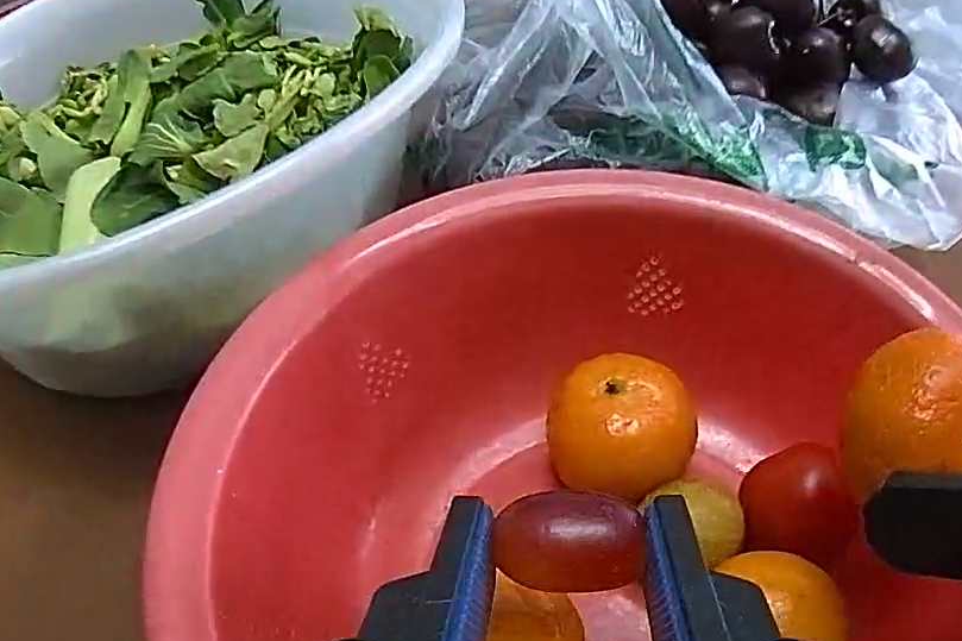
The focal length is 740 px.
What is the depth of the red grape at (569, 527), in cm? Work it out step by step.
True size ≈ 1.8 cm
Opposite edges: (569, 490), (569, 594)
Size in pixels = 594 - 490 = 104 px
Distance from the camera = focal length * true size / size in pixels = 740 * 1.8 / 104 = 12.8 cm
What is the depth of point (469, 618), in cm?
9.1
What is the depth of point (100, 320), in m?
0.164
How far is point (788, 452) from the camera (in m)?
0.177
